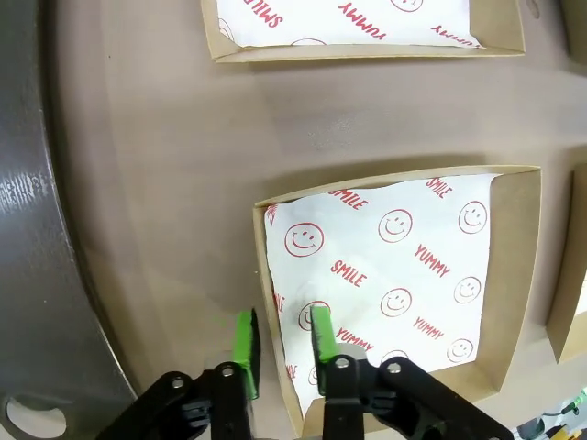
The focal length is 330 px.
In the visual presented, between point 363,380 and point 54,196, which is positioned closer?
point 363,380

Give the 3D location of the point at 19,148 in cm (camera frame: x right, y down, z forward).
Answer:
(-14.8, -4.1, 13.2)

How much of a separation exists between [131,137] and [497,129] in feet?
0.603

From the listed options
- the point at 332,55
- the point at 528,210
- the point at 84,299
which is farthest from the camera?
the point at 84,299

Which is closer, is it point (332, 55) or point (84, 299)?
point (332, 55)

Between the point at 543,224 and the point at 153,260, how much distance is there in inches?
8.91

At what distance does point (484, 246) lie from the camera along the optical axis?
166 millimetres

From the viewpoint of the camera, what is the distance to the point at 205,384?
0.315 ft

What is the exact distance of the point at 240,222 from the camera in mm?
155

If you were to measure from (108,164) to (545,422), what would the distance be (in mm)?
758

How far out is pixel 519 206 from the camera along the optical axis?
14.0 centimetres

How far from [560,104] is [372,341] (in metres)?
0.183

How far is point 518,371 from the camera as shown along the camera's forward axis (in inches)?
7.94

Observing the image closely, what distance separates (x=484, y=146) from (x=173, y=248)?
167mm

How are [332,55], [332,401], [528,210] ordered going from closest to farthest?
[332,401]
[332,55]
[528,210]

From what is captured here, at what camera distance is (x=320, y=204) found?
149 millimetres

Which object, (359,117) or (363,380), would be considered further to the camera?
(359,117)

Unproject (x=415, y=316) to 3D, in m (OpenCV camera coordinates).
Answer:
(0.070, 0.053, 0.176)

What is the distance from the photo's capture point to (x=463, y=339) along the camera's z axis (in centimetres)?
18.4

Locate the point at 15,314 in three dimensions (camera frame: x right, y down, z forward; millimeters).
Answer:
(-190, 62, 163)

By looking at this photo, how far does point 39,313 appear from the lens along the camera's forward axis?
0.162 metres

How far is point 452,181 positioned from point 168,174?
139 millimetres

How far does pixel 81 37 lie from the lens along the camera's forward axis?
4.85 inches
